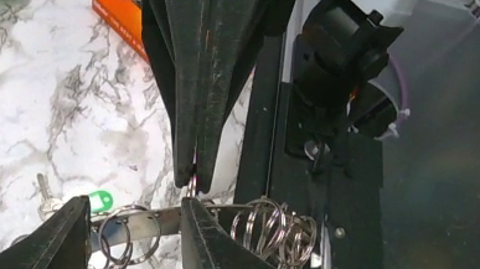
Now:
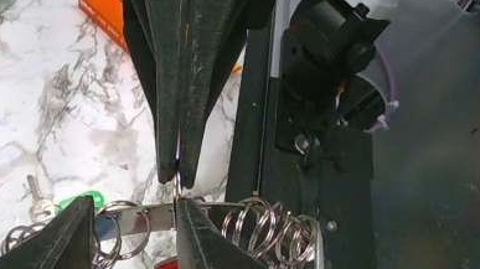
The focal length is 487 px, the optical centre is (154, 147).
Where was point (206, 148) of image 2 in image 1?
[220, 153]
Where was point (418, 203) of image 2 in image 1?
[428, 213]
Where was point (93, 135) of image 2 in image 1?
[103, 136]
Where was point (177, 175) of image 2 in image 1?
[193, 180]
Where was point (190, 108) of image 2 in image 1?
[204, 110]
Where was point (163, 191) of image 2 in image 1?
[171, 193]
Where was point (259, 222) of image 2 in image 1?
[267, 224]
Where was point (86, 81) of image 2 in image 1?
[97, 81]
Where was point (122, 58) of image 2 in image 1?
[134, 60]
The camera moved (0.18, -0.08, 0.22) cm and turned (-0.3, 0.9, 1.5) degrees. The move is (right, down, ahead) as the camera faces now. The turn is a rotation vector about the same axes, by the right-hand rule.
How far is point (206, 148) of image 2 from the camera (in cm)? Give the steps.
In image 1: (220, 153)
Lens distortion: small
Corrected for the turn = (220, 153) rotated by (0.3, -0.9, -1.5) degrees = (212, 149)
Shift in x = 212 - 206 = 6 px, too small to triangulate
Depth by eye ~ 53.6 cm
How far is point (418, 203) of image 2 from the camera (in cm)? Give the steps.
In image 1: (428, 213)
Lens distortion: small
Corrected for the turn = (428, 213) rotated by (0.3, -0.9, -1.5) degrees = (419, 203)
Shift in x = 419 - 418 = 1 px, too small to triangulate
Depth by eye ~ 52.9 cm
